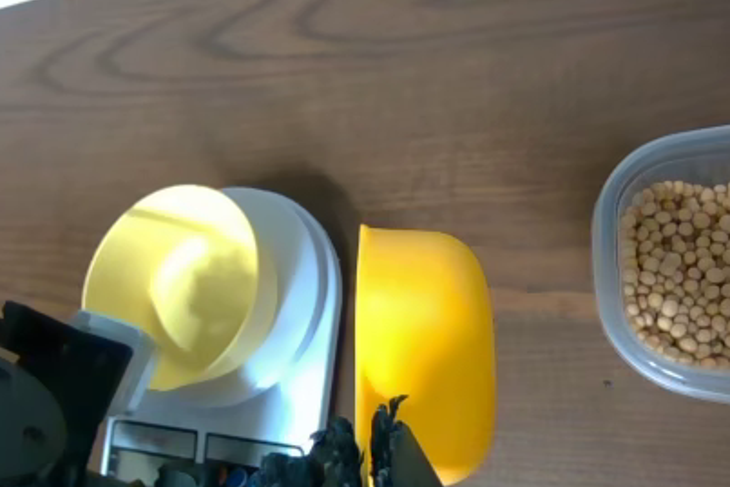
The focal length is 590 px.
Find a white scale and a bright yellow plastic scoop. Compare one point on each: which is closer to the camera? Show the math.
White scale: at (250, 413), depth ~ 35.2 cm
Bright yellow plastic scoop: at (422, 323), depth ~ 11.4 cm
Comparison: 11.4 < 35.2
Answer: bright yellow plastic scoop
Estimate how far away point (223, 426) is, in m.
0.357
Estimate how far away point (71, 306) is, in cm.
46.1
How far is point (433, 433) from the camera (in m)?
0.108
